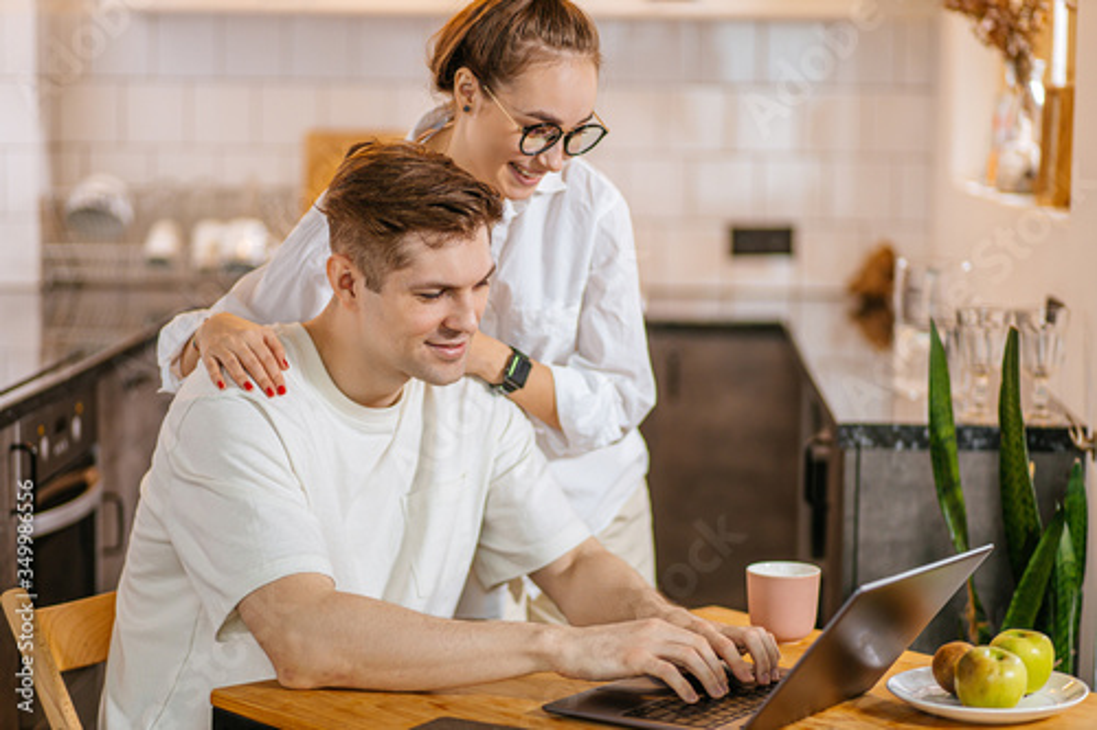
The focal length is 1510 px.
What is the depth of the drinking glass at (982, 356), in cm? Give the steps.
Edge pixels: (982, 306), (982, 420)
True size ≈ 21.4 cm
Apparent size = 420 - 306 = 114 px
Distance = focal length × true size / apparent size = 1510 × 21.4 / 114 = 283.5 cm
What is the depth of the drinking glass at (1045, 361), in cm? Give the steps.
Edge pixels: (1047, 300), (1040, 422)
True size ≈ 22.1 cm
Apparent size = √((1047 - 1040)² + (422 - 300)²) = 122 px
Distance = focal length × true size / apparent size = 1510 × 22.1 / 122 = 273.5 cm
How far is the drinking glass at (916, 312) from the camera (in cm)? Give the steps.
Edge pixels: (924, 263), (919, 399)
True size ≈ 30.9 cm
Apparent size = √((924 - 919)² + (399 - 263)²) = 136 px
Distance = focal length × true size / apparent size = 1510 × 30.9 / 136 = 343.1 cm
